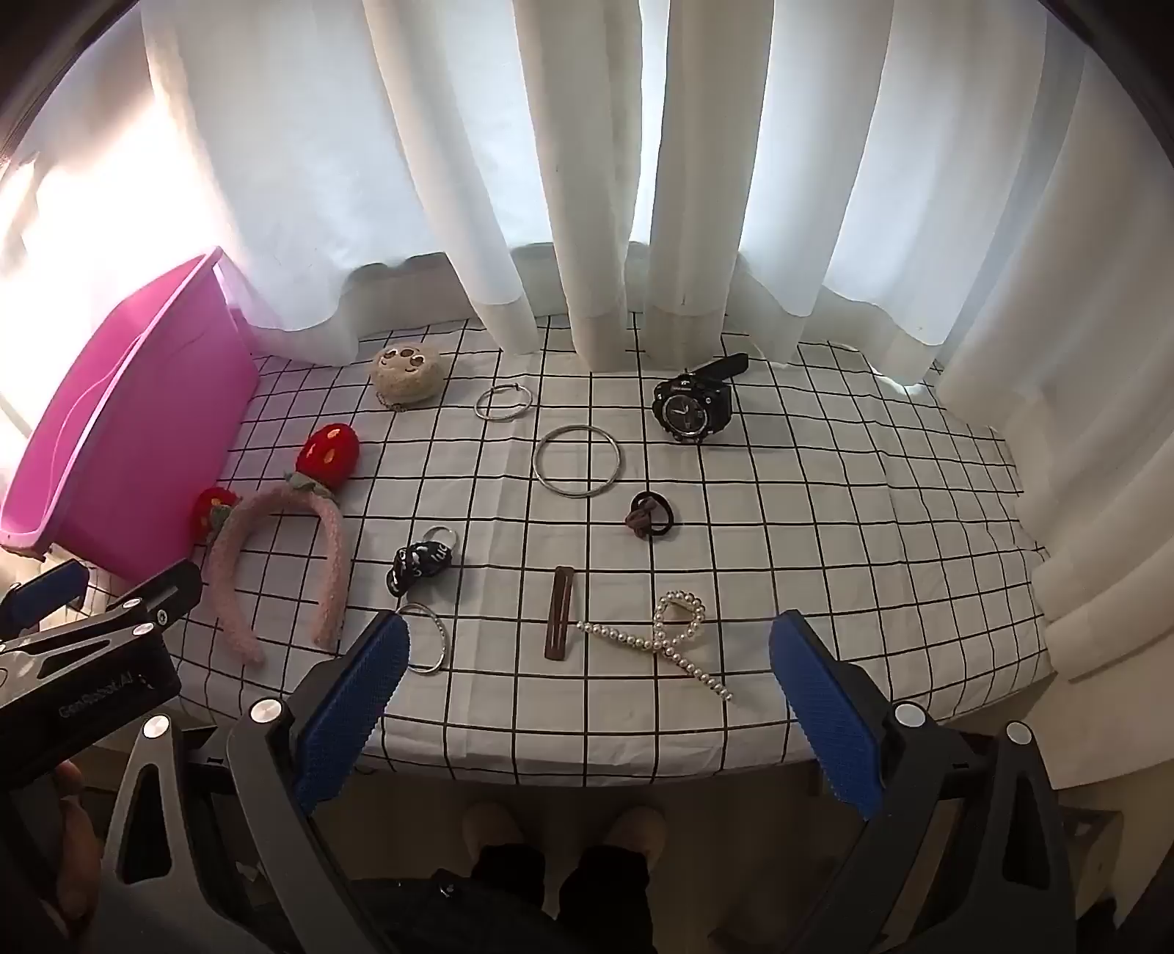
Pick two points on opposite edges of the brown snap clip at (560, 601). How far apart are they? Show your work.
Physical size ≈ 6.8 cm
Opposite edges: (553, 660), (565, 566)
Size in pixels = √((565 − 553)² + (660 − 566)²) = 95 px
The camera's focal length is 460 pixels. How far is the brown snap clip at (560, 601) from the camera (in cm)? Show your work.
Distance from the camera = focal length × physical size / size in pixels = 460 × 6.8 / 95 = 32.9 cm
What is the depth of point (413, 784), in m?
0.841
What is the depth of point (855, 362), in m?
0.448
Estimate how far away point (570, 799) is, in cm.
84.5
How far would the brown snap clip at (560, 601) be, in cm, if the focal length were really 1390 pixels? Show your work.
Distance from the camera = focal length × physical size / size in pixels = 1390 × 6.8 / 95 = 99.5 cm
